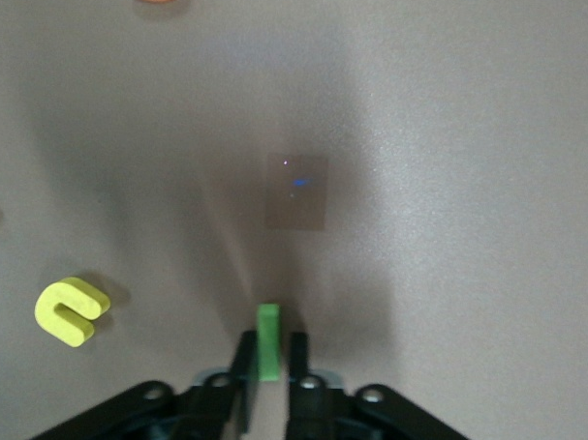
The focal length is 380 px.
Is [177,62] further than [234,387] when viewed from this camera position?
Yes

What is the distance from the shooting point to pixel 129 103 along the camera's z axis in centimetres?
14.6

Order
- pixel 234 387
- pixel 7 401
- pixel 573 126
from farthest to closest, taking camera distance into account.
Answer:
pixel 7 401 > pixel 573 126 > pixel 234 387

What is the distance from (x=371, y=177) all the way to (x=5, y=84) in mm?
148

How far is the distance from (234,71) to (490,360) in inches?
6.19

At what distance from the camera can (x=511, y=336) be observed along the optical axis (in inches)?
6.04

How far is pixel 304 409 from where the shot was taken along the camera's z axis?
0.103 metres

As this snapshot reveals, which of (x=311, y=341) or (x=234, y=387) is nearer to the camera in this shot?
(x=234, y=387)

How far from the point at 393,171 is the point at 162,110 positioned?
93 mm

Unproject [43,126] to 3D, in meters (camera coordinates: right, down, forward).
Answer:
(-0.100, -0.037, 0.149)

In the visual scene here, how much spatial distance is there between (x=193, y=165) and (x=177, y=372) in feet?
0.292

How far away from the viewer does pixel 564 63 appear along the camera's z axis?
0.451ft

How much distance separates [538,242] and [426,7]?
10.1 centimetres

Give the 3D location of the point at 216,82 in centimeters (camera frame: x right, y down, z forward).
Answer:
(-3.0, -5.3, 14.4)

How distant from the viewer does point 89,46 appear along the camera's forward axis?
5.65 inches

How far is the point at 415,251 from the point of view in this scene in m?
0.150

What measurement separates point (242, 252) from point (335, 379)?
0.066 m

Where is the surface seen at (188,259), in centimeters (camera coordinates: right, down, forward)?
(-4.3, 1.6, 15.4)

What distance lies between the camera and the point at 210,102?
0.145m

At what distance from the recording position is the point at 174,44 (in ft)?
0.466

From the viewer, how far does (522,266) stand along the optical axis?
0.149 m

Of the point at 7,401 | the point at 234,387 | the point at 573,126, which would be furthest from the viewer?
the point at 7,401
